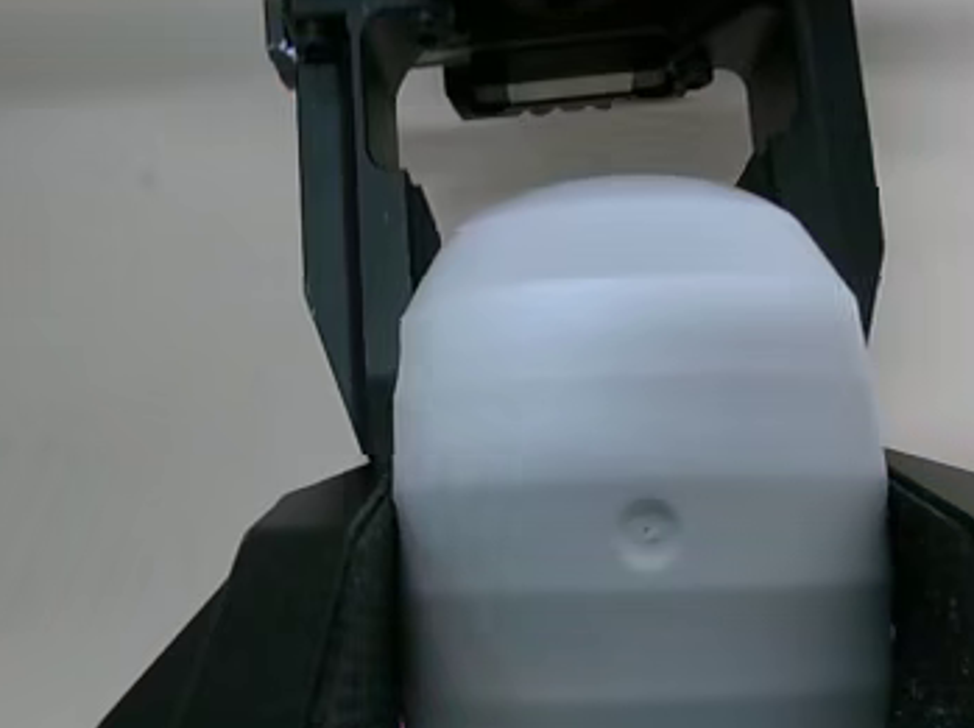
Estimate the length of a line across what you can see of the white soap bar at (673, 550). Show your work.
Real span: about 3.8 cm
Opposite edges: (406, 563), (883, 541)
Span in the image = sqrt((883 - 406)^2 + (563 - 541)^2) = 478 px
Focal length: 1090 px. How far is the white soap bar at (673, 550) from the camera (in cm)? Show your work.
Distance = focal length * real span / span in the image = 1090 * 3.8 / 478 = 8.7 cm
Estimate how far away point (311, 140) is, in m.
0.144
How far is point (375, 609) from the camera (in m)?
0.080
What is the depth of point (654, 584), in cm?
8.2
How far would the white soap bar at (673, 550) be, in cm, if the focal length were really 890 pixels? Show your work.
Distance = focal length * real span / span in the image = 890 * 3.8 / 478 = 7.1 cm
